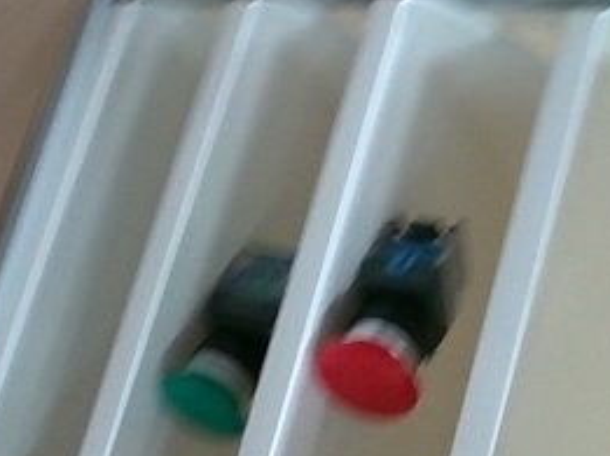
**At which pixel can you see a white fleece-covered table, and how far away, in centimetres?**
not in this picture

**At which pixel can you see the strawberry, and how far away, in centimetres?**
strawberry not visible

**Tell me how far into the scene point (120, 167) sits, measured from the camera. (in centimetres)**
40.8

